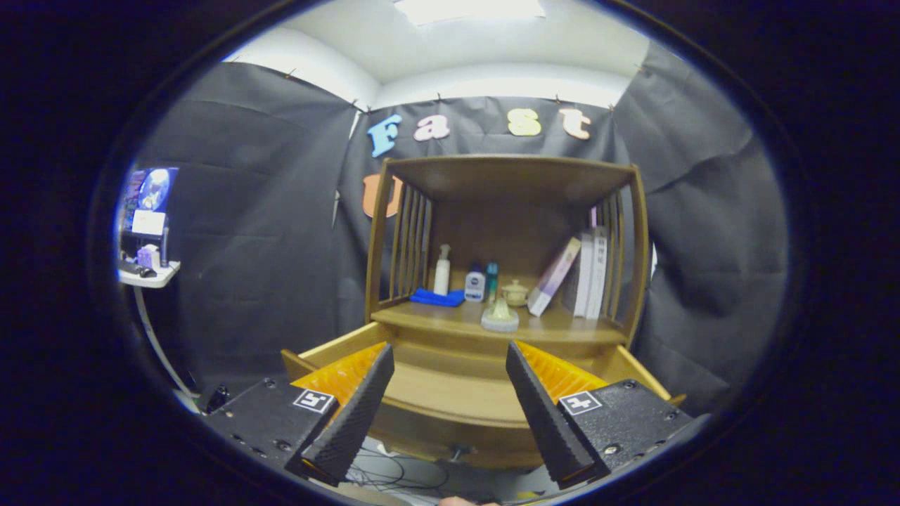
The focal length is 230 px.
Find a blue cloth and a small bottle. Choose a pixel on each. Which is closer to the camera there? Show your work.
Blue cloth: pixel (426, 297), depth: about 62.2 cm
Small bottle: pixel (473, 278), depth: about 70.3 cm
Compare the depths: 62.2 < 70.3
Closer: blue cloth
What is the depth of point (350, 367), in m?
0.101
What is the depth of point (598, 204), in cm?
56.5
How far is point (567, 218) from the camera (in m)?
0.678
